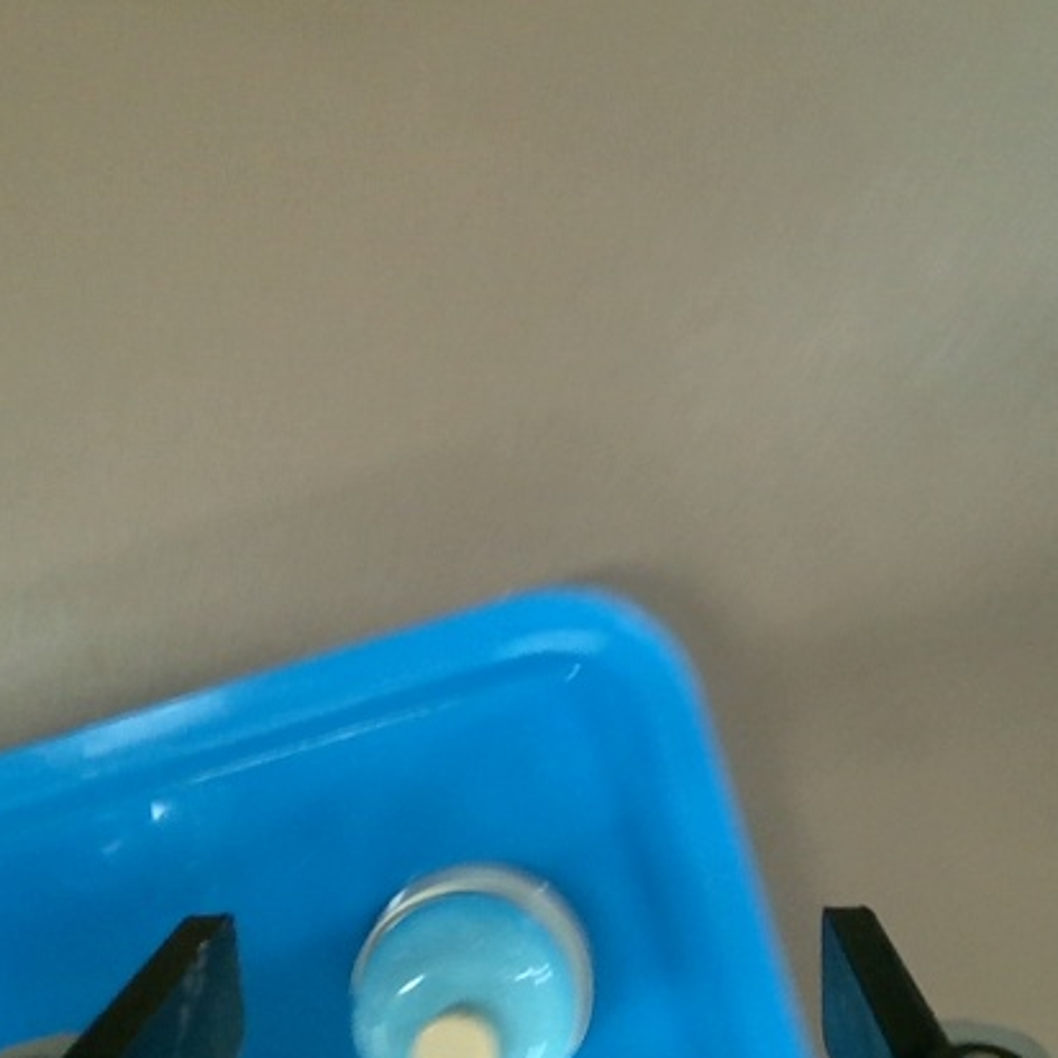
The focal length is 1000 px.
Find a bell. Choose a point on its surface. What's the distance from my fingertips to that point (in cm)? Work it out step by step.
Where the fingertips would meet: at (529, 928), depth ≈ 16.4 cm
Bell: at (470, 990), depth ≈ 24.5 cm
Forward = object depth - fingertip depth = 24.5 - 16.4 = 8.1 cm
Right of the fingertips ≈ -2.0 cm
Down from the fingertips ≈ 4.5 cm
Straight-line distance = √(forward² + right² + down²) = √(8.1² + (-2.0)² + 4.5²) = 9.5 cm
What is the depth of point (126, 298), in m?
0.278
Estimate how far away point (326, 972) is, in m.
0.282
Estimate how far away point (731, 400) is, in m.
0.279
